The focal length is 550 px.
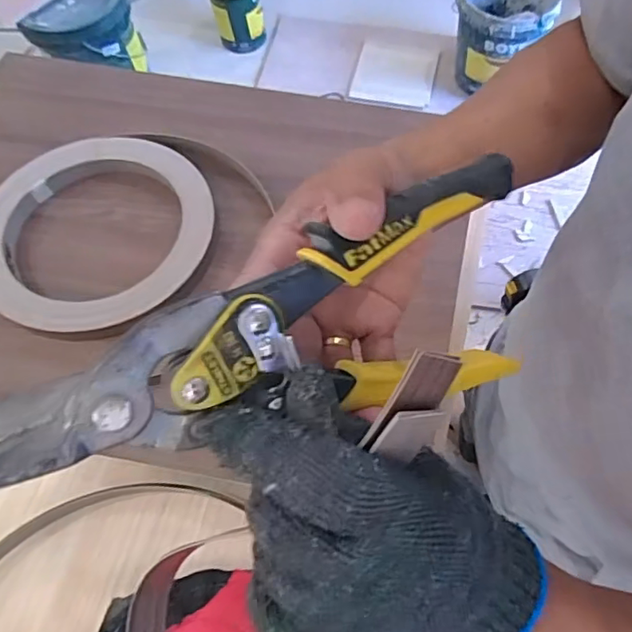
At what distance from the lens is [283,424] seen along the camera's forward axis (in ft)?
0.62

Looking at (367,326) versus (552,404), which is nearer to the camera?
(367,326)

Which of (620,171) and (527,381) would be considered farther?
(527,381)

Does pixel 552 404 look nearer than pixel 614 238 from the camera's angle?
No

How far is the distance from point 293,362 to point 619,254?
186 mm

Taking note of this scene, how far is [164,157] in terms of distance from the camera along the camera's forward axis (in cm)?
65.2

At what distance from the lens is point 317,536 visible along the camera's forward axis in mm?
174

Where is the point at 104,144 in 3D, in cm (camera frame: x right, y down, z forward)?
(-22.6, -18.7, 66.8)

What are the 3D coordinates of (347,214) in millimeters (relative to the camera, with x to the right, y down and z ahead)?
(13, -36, 205)

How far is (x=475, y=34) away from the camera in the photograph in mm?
1563

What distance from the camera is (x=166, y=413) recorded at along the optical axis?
0.674 feet

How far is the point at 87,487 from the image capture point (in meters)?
0.55

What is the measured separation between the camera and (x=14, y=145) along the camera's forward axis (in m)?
0.70

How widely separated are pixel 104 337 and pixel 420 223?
1.436 feet

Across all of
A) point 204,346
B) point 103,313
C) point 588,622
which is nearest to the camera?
point 204,346

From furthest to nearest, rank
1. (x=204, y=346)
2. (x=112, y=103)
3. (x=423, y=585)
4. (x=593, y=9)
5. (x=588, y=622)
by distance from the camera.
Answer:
(x=112, y=103) → (x=593, y=9) → (x=588, y=622) → (x=204, y=346) → (x=423, y=585)

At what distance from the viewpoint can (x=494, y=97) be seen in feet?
1.09

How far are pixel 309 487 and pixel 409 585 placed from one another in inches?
1.73

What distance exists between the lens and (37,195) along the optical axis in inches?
25.73

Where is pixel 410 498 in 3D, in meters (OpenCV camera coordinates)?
(0.031, 0.059, 0.173)

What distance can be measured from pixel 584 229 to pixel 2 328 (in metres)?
0.54

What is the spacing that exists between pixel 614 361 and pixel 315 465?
0.19m

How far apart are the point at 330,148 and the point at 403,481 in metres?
0.55
